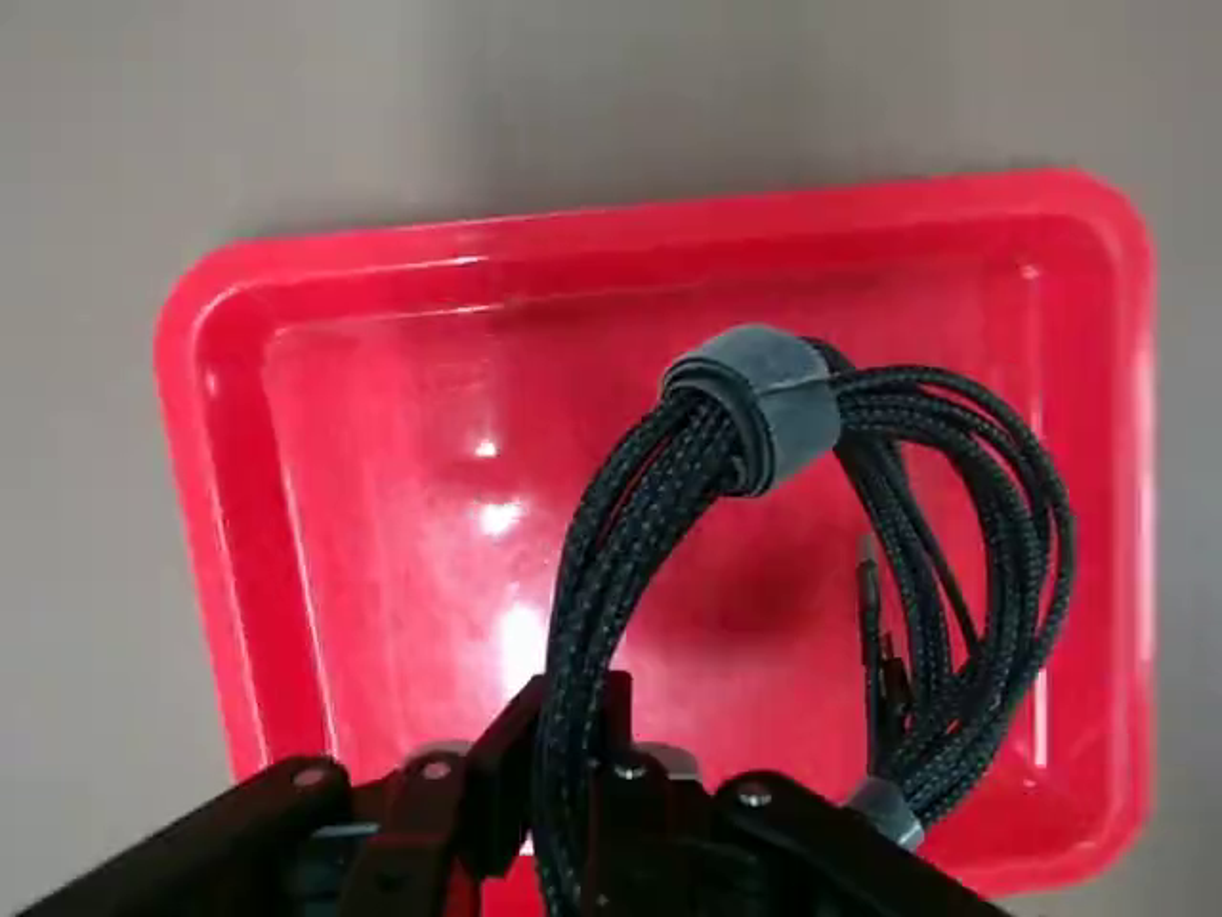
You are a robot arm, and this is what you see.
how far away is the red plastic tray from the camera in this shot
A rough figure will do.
269 millimetres

